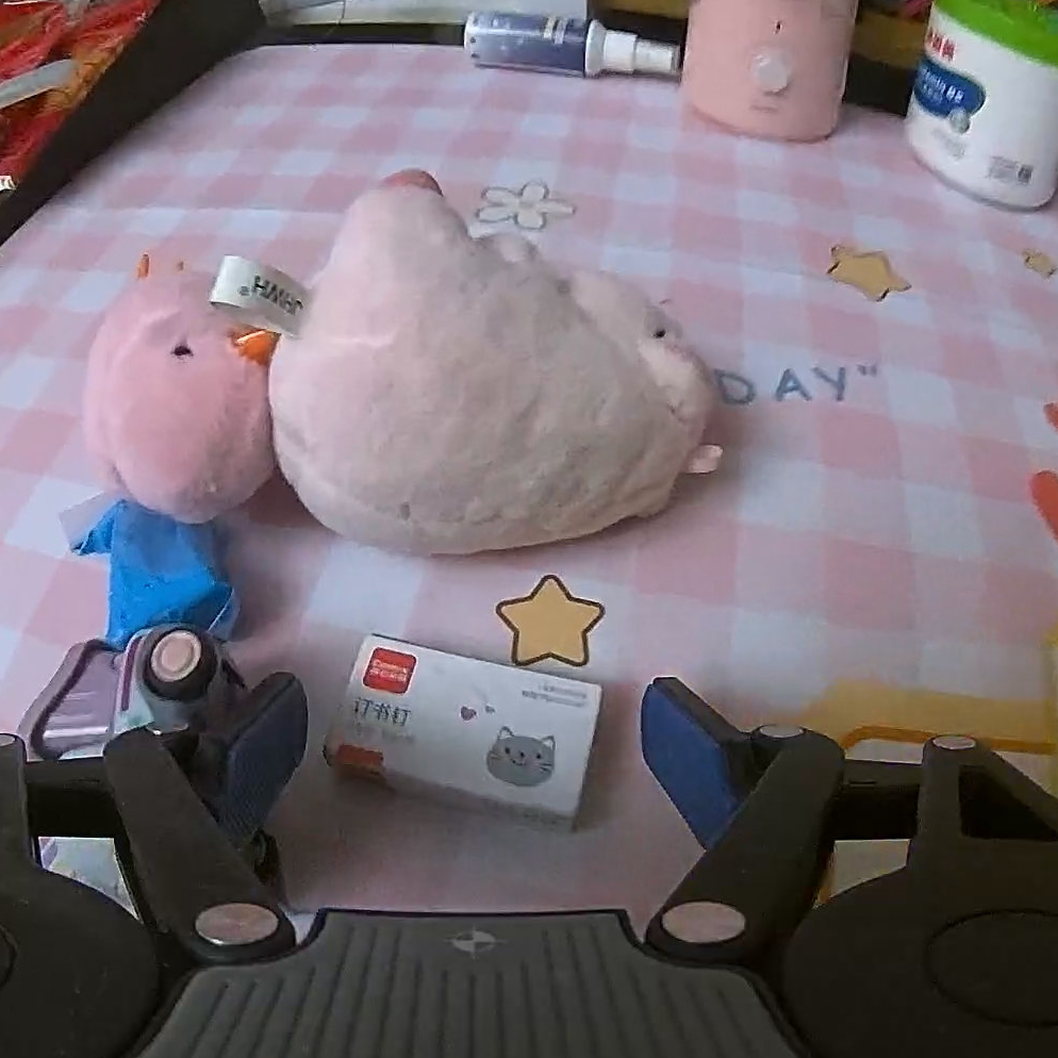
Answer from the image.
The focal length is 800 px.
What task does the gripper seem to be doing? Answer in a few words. Reaching to pick up a small box
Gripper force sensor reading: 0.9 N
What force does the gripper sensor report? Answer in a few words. 0.9 N
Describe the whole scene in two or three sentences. A dark gripper with blue pads reaches over a pink and white checked surface decorated with stars and a flower. A small white box with a grey cat face sits between its jaws, and beyond it lie a pale pink plush and a smaller pink plush with an orange beak. A spray bottle, a pink container and a white container with a green lid stand or lie at the far side.
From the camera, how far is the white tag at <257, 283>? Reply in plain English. Seen from the camera, the white tag at <257, 283> lies at a depth of 151 mm.
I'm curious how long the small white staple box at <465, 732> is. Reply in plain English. In the real world, the longest dimension of the small white staple box at <465, 732> is about 54 mm.
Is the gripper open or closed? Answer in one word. Open
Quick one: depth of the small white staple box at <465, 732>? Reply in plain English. In camera coordinates, the small white staple box at <465, 732> has a depth of 164 mm.
